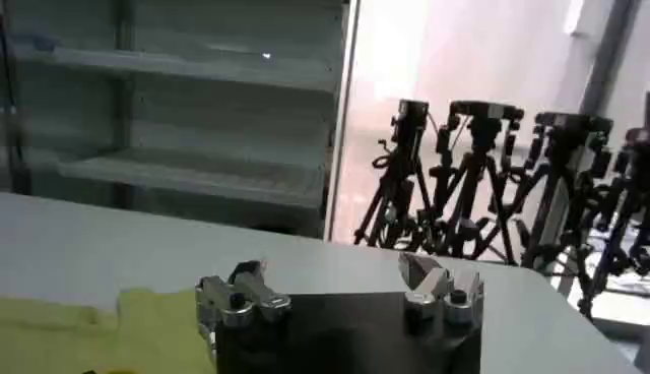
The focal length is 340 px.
Distance (the point at <436, 22>, the T-shirt located at <113, 330>): 1.54 m
less depth (the T-shirt located at <113, 330> vs the point at <542, 153>): the T-shirt located at <113, 330>
camera-to-point at <601, 275> distance: 1.12 m
the point at <309, 163> distance from lens: 1.41 m
the point at <361, 219> z-depth: 1.58 m
the point at <436, 22> range from camera: 1.42 m
the point at <160, 205>–the point at <309, 163> distance: 0.68 m
true distance the point at <542, 153> to the point at <361, 219>: 0.78 m
